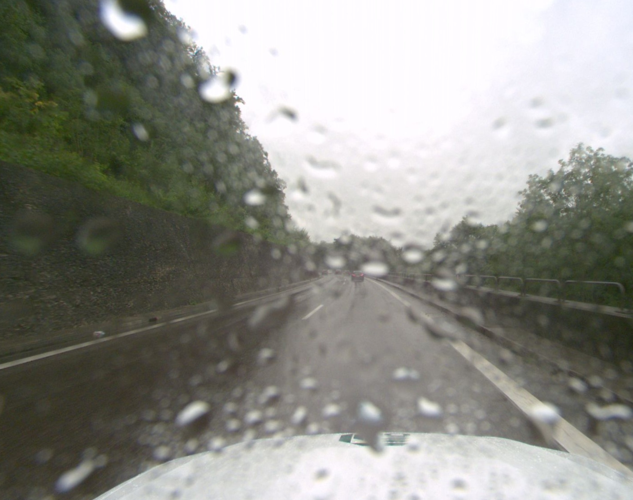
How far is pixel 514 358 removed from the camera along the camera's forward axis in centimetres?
679

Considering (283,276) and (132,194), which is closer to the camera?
(132,194)

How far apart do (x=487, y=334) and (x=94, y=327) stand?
33.7 feet

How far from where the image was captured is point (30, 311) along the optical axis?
10750mm

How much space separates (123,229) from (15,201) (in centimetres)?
453

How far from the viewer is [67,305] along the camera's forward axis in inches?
472

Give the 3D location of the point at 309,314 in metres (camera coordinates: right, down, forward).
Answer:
(-0.13, 2.29, 15.46)

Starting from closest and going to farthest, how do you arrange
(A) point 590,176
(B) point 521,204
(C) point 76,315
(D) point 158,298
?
(C) point 76,315, (D) point 158,298, (A) point 590,176, (B) point 521,204

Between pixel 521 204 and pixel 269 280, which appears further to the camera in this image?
pixel 269 280

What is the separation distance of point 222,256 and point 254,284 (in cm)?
525

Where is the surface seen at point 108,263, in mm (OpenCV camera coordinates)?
(-6340, 457, 14466)

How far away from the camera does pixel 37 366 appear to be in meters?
7.89

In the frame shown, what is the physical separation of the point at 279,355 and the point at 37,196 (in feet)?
27.5

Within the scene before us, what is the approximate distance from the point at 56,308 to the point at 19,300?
1.09 metres

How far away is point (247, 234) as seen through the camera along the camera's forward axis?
34.4m

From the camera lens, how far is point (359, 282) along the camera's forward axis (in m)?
60.4

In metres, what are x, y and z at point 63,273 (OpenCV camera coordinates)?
(-6.41, 0.63, 12.17)

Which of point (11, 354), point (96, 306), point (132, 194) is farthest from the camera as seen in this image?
point (132, 194)

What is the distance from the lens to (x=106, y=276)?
45.6 ft

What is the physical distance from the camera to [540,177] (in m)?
29.9

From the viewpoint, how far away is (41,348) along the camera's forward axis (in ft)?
31.7

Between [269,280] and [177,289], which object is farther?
[269,280]

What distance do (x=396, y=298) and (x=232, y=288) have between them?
928 cm
